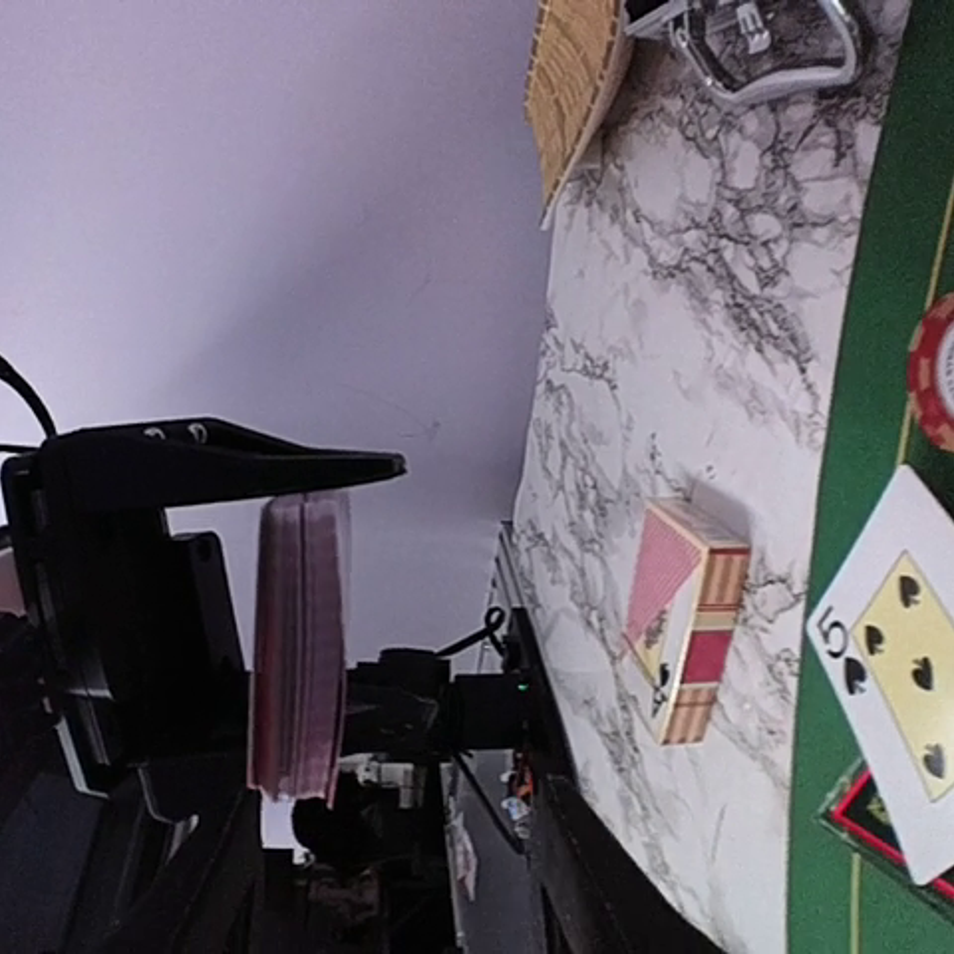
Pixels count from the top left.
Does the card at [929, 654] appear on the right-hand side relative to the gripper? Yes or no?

Yes.

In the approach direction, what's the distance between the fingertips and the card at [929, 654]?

3.0 centimetres.

